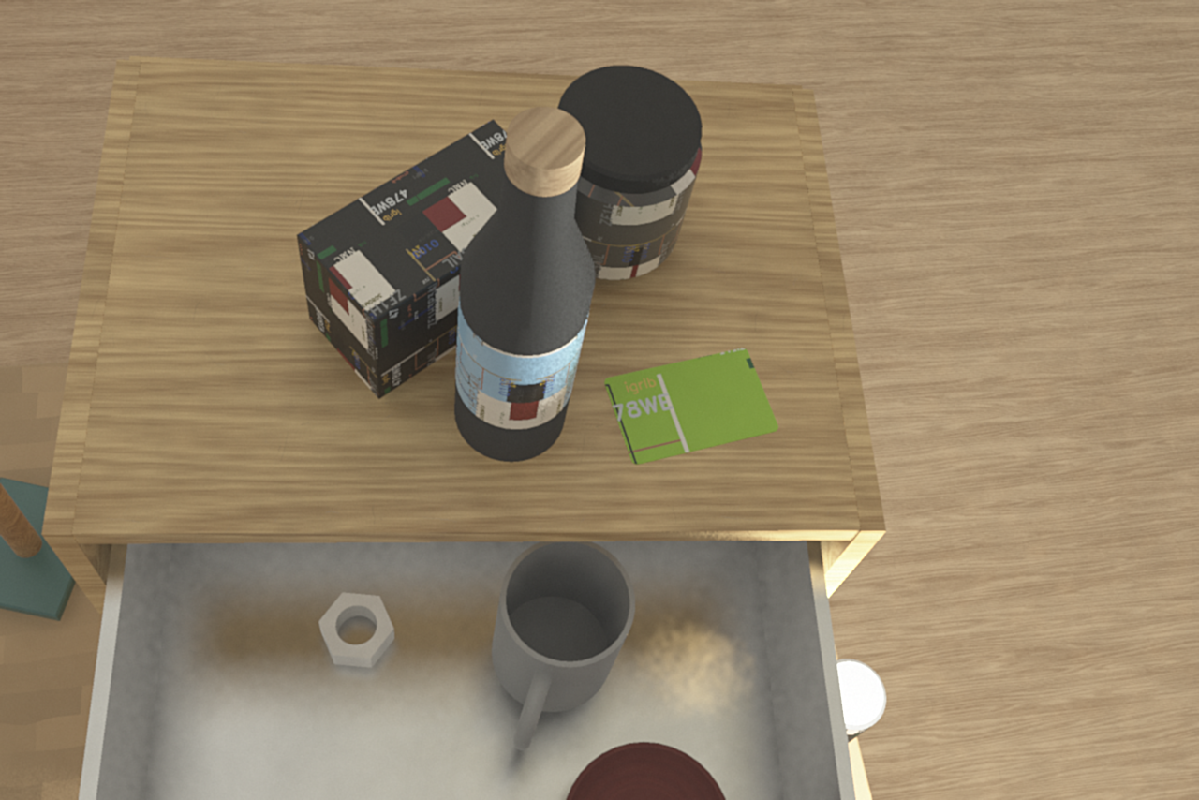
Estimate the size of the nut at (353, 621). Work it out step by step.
Physical size ≈ 4.7 cm
Edges: (342, 593), (372, 666)
Apparent size = sqrt((372 - 342)^2 + (666 - 593)^2) = 79 px
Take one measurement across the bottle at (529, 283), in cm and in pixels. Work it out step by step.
Physical size ≈ 5.8 cm
Edges: (460, 280), (593, 287)
Apparent size = sqrt((593 - 460)^2 + (287 - 280)^2) = 133 px
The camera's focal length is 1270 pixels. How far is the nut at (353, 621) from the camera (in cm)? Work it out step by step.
Depth = focal length * physical size / apparent size = 1270 * 4.7 / 79 = 75.6 cm
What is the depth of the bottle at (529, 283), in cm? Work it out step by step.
Depth = focal length * physical size / apparent size = 1270 * 5.8 / 133 = 55.4 cm
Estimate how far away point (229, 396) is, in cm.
67.0
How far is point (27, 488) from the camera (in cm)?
127.2
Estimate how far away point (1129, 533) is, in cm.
240.9
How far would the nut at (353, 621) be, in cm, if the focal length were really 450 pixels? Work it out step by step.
Depth = focal length * physical size / apparent size = 450 * 4.7 / 79 = 26.8 cm
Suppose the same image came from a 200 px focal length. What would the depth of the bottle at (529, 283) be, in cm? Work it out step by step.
Depth = focal length * physical size / apparent size = 200 * 5.8 / 133 = 8.7 cm
